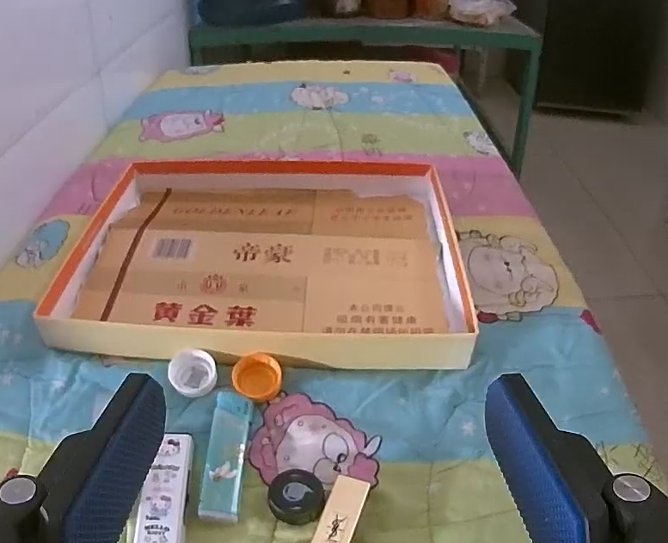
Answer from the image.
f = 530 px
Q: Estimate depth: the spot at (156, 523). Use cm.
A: 24.3 cm
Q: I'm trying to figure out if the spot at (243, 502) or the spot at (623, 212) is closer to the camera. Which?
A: the spot at (243, 502)
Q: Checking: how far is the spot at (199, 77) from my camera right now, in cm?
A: 82.8 cm
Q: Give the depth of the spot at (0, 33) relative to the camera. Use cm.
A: 39.8 cm
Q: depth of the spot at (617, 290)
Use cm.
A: 120.6 cm
